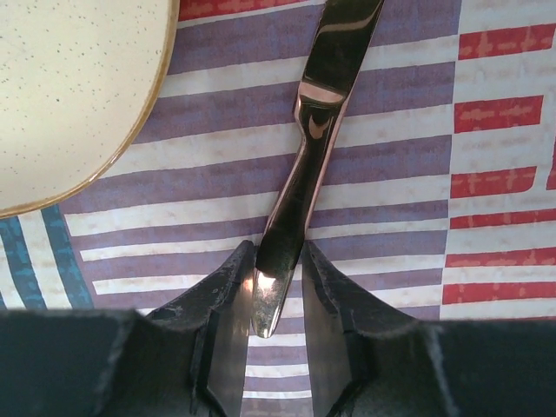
How far is point <506, 31> from me, looking through this camera? 4.7 inches
does the camera sit more than 10 inches from point <485, 119> no
From the camera, how far is point <266, 346>? 6.6 inches
